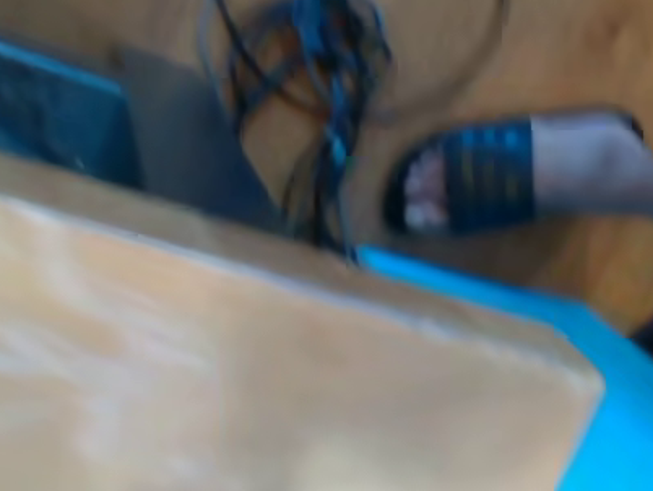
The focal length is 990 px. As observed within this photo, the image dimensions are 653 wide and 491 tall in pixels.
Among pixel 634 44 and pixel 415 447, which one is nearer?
pixel 415 447

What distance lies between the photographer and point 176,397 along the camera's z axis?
11.54 inches

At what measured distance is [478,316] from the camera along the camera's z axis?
1.087 feet

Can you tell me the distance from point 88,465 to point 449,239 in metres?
1.009

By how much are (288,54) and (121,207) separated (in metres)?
0.849

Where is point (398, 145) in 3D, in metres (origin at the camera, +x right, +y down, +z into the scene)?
(0.088, -0.122, 1.201)

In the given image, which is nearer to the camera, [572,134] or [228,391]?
[228,391]

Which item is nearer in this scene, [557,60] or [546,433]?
[546,433]

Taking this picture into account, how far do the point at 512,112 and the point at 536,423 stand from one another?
0.950m

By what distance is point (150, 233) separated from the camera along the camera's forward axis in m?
0.282

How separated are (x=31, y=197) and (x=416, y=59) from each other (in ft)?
3.100

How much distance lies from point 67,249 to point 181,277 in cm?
3.2

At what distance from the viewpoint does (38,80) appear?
0.814 metres

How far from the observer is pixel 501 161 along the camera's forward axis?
1178 mm

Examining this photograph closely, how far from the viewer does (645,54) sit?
4.088 feet

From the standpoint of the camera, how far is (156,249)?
280 mm

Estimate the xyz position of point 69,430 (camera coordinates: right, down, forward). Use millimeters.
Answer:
(-73, 53, 289)

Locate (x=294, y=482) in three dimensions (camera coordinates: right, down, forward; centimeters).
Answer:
(-1.0, 7.2, 30.8)

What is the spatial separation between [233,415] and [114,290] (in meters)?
0.052

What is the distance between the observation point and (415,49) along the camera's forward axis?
1170 mm

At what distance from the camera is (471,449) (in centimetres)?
31.5
